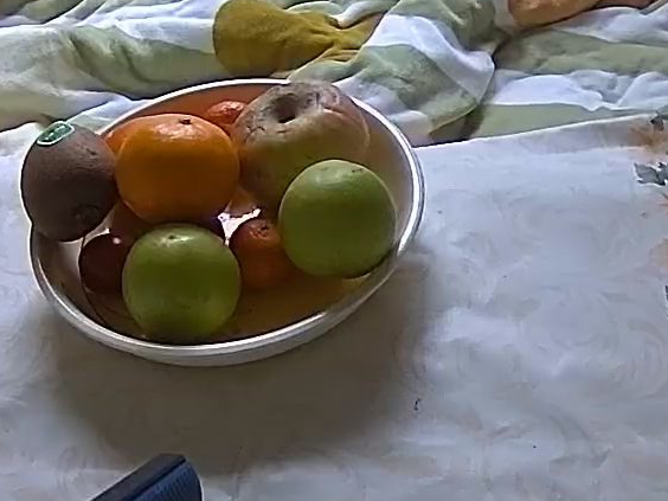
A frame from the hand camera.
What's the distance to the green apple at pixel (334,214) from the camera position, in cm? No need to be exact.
~37 centimeters

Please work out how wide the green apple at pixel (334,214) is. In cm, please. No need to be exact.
~5 centimeters

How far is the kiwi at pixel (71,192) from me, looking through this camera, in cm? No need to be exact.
~38 centimeters

